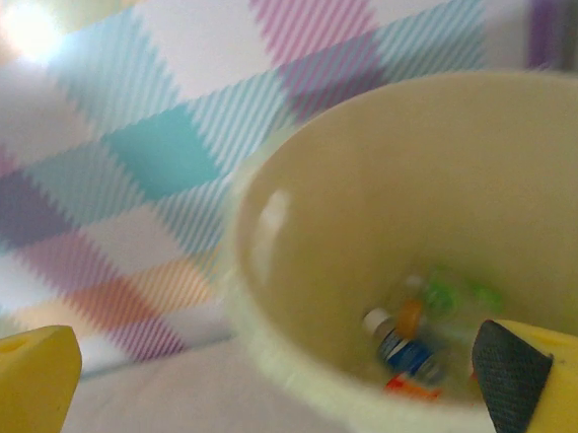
Prompt: Lateral offset direction of the white cap at pixel (377, 316) relative to the TCP: left or right?
Response: right

Prompt: How much farther forward along the tool axis is the white cap at pixel (377, 316) than the fingertips (cm)?
Response: 25.8

